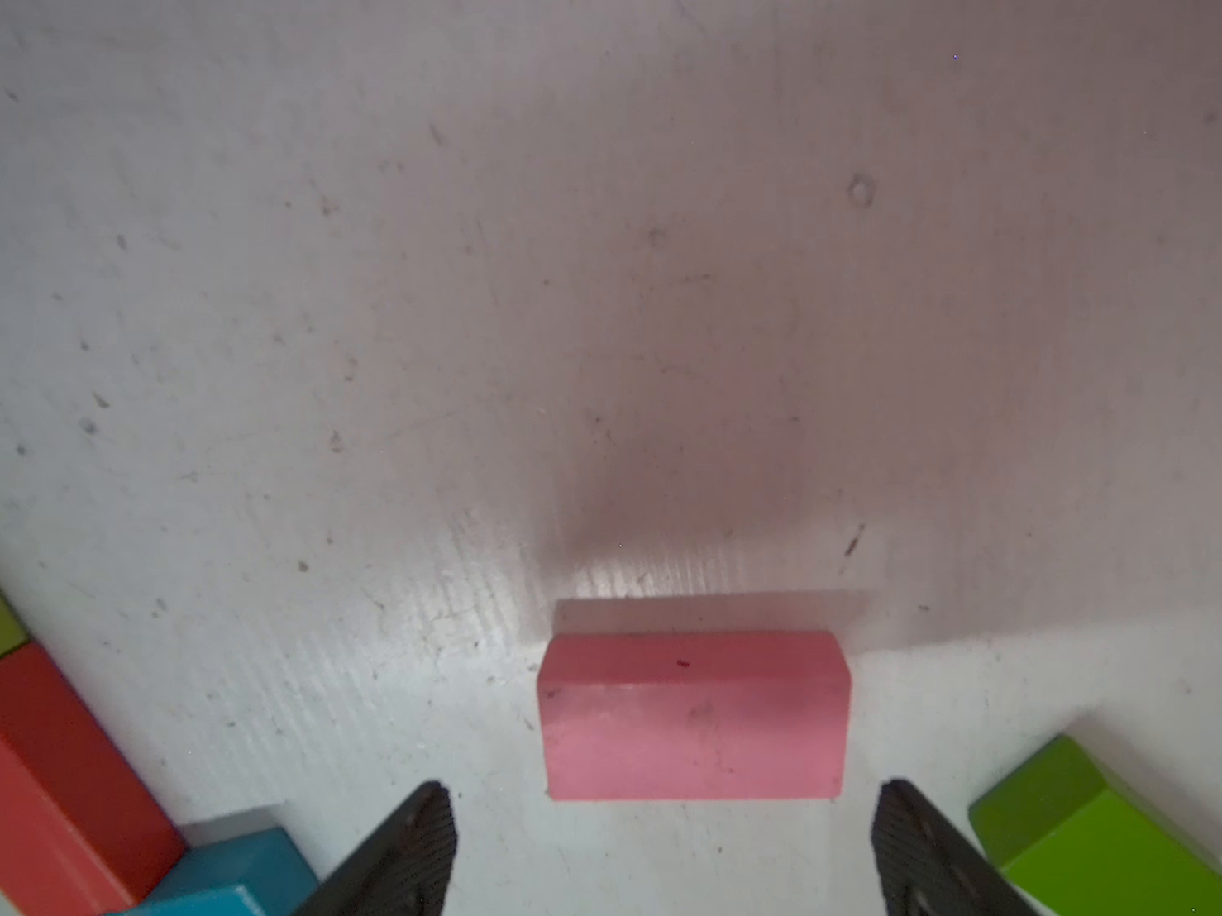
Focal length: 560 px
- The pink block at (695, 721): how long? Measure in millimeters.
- Roughly 61 mm at its longest.
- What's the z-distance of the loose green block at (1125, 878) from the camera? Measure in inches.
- Estimated at 4.8 in.
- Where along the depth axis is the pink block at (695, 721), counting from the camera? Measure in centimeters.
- The pink block at (695, 721) sits about 11.0 cm away.
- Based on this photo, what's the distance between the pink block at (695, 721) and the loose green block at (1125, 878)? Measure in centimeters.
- Estimated: 10.3 cm.
